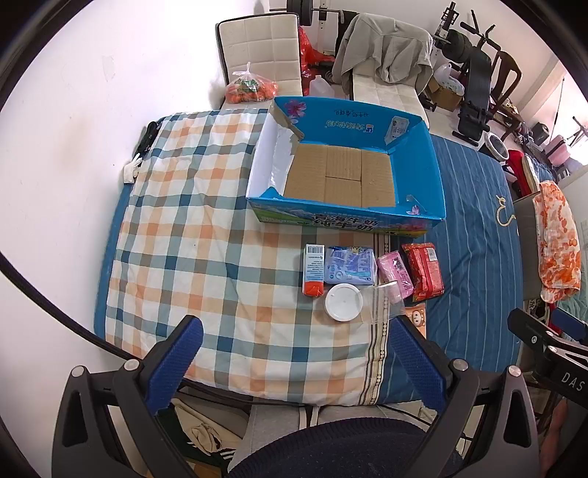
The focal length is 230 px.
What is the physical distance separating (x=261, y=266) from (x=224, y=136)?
13.13 inches

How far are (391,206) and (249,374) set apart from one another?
41.7cm

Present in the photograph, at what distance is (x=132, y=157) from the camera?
0.48m

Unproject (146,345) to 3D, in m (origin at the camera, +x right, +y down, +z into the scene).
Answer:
(-0.317, 0.208, 0.372)

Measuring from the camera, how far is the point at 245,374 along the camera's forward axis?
35.9cm

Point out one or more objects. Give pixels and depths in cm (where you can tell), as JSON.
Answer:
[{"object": "glossy red packet", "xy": [422, 272]}, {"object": "soft blue packet", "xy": [350, 265], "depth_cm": 39.0}, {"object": "checked orange-and-blue quilt", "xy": [191, 235]}, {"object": "round white lid", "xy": [343, 302], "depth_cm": 37.9}, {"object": "pink packet", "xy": [396, 272]}]

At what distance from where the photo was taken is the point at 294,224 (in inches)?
16.33

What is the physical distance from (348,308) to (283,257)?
0.478ft

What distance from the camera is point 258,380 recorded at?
1.170ft

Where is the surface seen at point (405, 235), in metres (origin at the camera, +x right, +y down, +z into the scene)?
(0.213, -0.024, 0.402)

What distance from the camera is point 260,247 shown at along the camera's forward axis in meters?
0.41

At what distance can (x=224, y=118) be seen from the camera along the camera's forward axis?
51.0 cm

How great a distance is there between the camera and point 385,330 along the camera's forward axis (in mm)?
363

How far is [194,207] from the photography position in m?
0.44

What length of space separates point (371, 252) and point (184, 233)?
373mm
